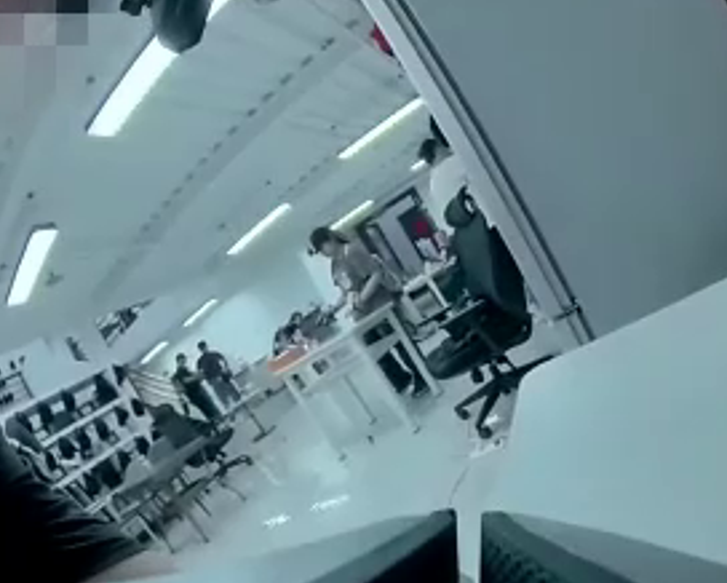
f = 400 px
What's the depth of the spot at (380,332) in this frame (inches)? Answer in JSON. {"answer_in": 118.7}
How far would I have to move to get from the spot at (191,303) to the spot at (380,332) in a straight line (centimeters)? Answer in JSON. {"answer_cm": 261.0}
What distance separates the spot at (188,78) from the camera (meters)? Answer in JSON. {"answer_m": 2.909}
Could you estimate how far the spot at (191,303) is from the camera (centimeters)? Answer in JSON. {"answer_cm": 458.4}
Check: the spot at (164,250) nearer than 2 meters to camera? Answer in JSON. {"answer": false}
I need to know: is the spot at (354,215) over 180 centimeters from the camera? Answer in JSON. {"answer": true}
